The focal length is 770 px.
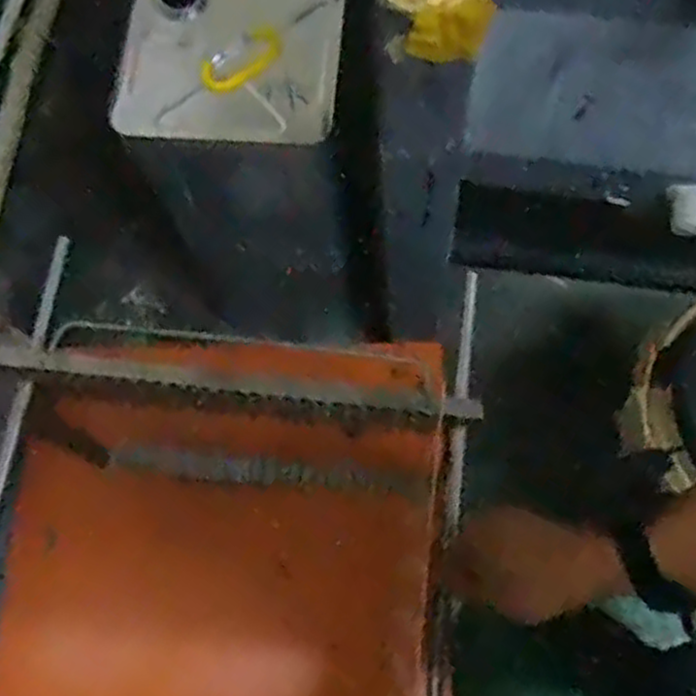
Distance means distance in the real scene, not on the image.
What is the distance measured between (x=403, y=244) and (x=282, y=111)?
22.5cm

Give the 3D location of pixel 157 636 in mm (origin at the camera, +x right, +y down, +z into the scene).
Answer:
(-247, 374, 1033)

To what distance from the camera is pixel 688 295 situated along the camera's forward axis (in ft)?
2.956

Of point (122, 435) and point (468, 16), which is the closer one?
point (468, 16)

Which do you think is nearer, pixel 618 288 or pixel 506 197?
pixel 506 197

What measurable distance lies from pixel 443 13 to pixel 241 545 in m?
0.752

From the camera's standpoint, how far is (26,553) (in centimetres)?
97.5

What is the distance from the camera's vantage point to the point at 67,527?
998 mm

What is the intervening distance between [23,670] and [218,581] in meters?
0.247

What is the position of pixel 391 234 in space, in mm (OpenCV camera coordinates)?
(53, -137, 926)

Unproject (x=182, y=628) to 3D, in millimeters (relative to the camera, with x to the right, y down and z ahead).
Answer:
(-216, 367, 1040)

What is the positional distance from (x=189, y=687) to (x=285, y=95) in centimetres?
75.7

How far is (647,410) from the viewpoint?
0.823 m

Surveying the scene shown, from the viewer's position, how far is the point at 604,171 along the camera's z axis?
0.717m

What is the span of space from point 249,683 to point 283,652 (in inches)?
2.27

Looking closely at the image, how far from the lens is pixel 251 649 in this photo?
1060 mm

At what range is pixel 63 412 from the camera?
0.805 metres

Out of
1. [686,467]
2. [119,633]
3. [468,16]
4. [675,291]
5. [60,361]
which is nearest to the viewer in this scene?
[468,16]

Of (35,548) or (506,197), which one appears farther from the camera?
(35,548)

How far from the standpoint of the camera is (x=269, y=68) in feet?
2.648

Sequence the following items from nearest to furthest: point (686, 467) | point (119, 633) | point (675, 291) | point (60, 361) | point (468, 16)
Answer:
point (468, 16)
point (60, 361)
point (686, 467)
point (675, 291)
point (119, 633)

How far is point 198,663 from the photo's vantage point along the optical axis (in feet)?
3.424

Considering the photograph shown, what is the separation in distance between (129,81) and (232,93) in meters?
0.114
